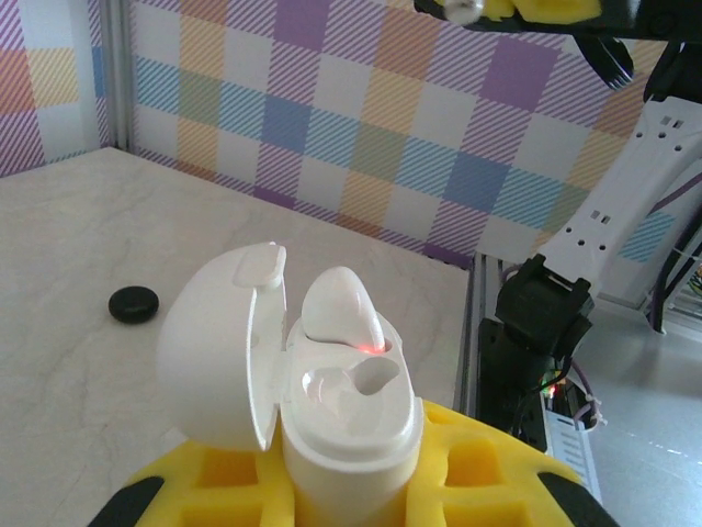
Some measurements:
What's the depth to point 110,137 (cm)? Leave out the unit.

85

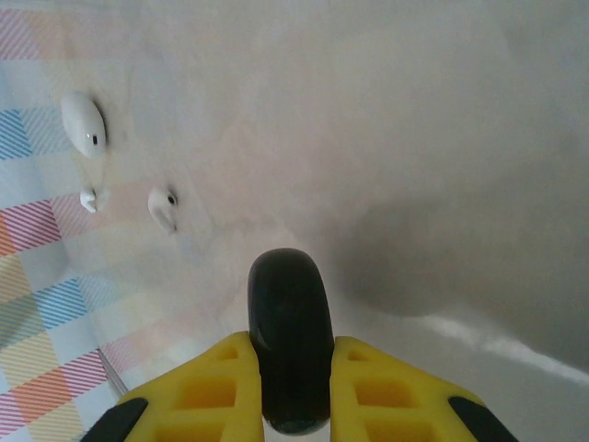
What's the depth to point 317,194 (cm)? Leave out the unit.

12

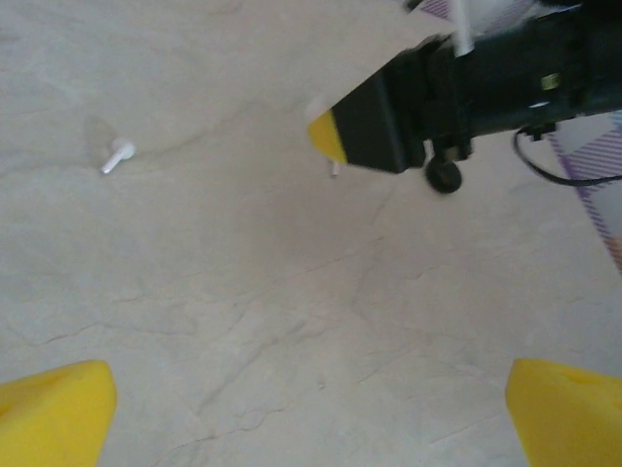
What's the depth to point 21,256 (cm)? Leave out the unit.

24

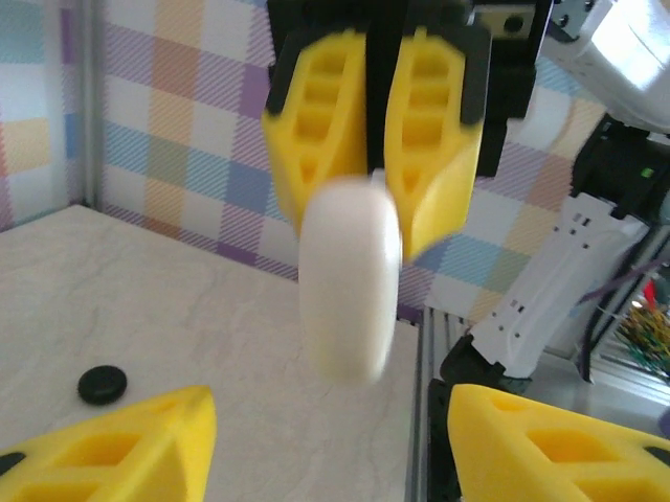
What's the depth to point 92,290 (cm)? Leave out the unit.

60

